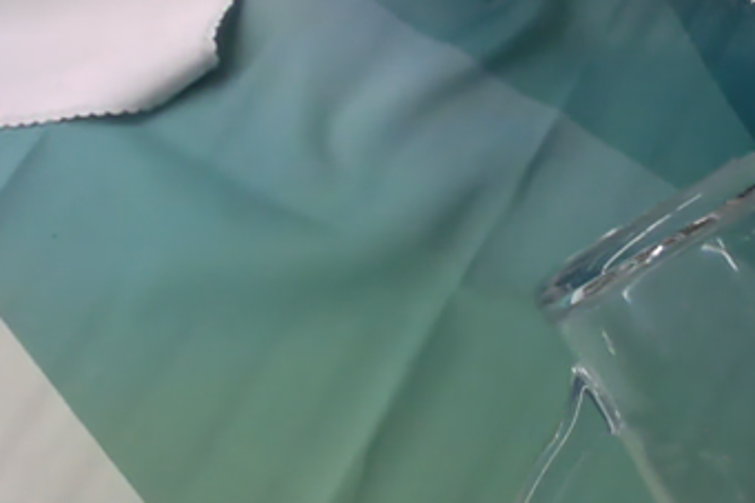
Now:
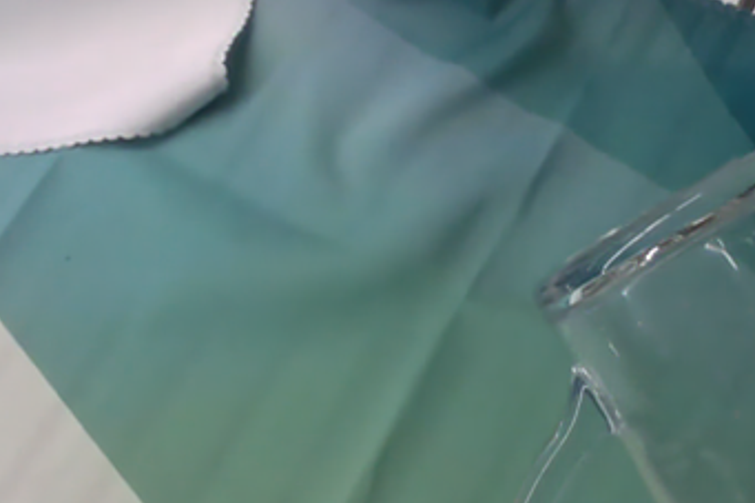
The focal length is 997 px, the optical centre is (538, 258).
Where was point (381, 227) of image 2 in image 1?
[375, 210]
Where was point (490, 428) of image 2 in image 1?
[483, 416]
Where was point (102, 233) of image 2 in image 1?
[89, 211]
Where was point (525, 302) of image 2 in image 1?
[522, 294]
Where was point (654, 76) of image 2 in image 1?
[652, 62]
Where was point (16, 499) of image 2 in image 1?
[2, 481]
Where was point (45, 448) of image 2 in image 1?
[32, 429]
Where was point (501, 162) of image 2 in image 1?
[496, 147]
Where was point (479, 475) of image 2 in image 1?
[471, 463]
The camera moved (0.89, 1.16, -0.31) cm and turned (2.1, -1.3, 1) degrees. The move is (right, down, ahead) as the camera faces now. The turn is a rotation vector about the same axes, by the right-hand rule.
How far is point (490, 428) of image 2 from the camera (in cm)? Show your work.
Same point in image 1: (483, 416)
Lens distortion: small
Corrected for the turn = (483, 416) rotated by (-2.1, 1.3, -1) degrees = (508, 454)
Parallax in y = 454 - 428 = 26 px
Pixels from centre = 454 - 258 = 196 px
Depth = (focal length * move down - pixels from centre * move ahead) / parallax = (997 * 1.16 - 196 * (-0.31)) / 26 = (1156.52 - (-60.76)) / 26 = 1217.28 / 26 = 46.8 cm
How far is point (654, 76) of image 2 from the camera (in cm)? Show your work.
Same point in image 1: (652, 62)
Lens distortion: small
Corrected for the turn = (652, 62) rotated by (-2.1, 1.3, -1) degrees = (671, 97)
Parallax in y = 97 - 76 = 21 px
Pixels from centre = 97 - 258 = -161 px
Depth = (focal length * move down - pixels from centre * move ahead) / parallax = (997 * 1.16 - (-161) * (-0.31)) / 21 = (1156.52 - 49.91) / 21 = 1106.61 / 21 = 52.7 cm
